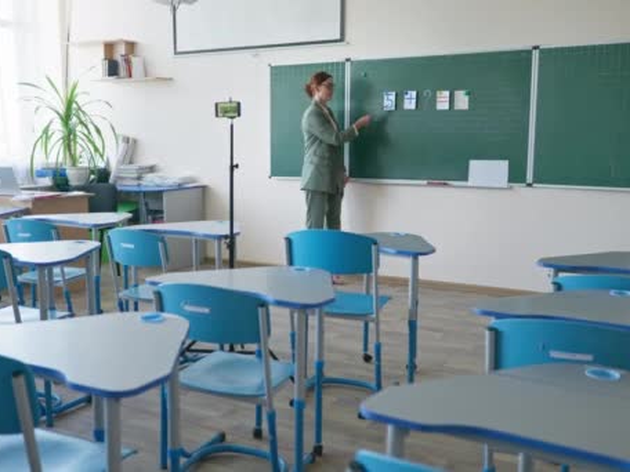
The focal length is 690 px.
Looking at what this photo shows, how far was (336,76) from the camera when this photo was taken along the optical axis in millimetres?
5933

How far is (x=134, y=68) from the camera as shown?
6.86 metres

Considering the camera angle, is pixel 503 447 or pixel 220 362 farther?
pixel 220 362

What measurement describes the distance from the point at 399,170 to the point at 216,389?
12.6ft

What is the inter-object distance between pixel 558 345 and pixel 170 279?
150 cm

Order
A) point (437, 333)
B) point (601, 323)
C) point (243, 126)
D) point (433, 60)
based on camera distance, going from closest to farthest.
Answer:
point (601, 323)
point (437, 333)
point (433, 60)
point (243, 126)

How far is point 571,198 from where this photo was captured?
5269 millimetres

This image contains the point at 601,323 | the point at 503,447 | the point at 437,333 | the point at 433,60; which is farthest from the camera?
the point at 433,60

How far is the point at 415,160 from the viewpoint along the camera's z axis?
5.73 metres

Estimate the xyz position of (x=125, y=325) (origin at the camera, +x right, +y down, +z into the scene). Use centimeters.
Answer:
(-56, 26, 199)

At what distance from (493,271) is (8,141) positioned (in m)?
4.92

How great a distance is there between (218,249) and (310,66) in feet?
9.02

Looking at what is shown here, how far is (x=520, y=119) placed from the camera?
17.4 ft

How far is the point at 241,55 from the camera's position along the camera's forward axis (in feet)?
21.1

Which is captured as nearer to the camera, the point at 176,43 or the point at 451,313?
the point at 451,313

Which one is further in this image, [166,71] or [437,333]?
[166,71]

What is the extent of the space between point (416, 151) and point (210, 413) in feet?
10.6

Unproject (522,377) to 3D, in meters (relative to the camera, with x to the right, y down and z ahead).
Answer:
(0.48, 0.33, 1.63)

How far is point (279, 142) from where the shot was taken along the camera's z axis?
6304 mm

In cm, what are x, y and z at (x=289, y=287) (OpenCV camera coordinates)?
(-10, 19, 254)

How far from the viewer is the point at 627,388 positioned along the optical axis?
1581 millimetres

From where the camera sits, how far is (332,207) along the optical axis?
5.87 meters

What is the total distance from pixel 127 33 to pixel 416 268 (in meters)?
4.93
